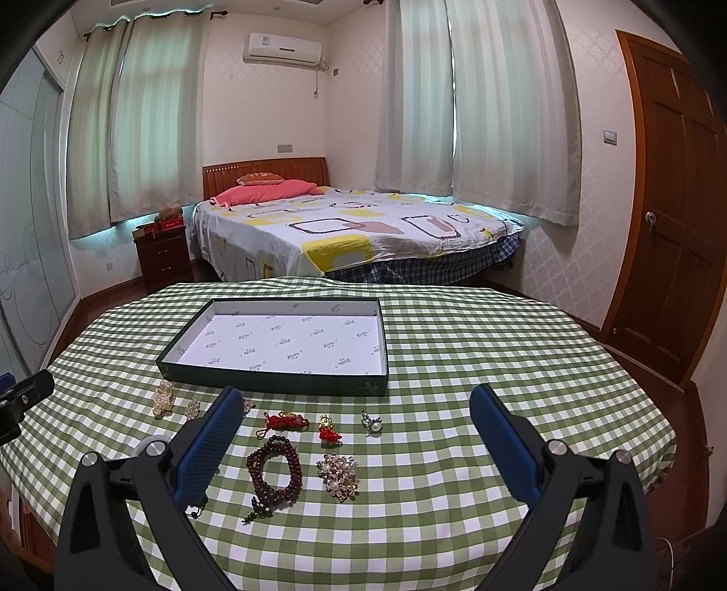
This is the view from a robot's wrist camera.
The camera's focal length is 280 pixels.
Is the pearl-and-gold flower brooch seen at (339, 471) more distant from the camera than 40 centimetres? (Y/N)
N
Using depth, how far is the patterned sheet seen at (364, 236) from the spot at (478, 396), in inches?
29.3 inches
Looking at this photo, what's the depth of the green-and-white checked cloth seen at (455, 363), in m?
0.384 metres
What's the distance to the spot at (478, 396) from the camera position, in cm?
10.1 centimetres
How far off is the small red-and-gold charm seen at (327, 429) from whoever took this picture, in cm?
27.5 centimetres
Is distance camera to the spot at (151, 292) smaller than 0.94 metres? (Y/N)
N
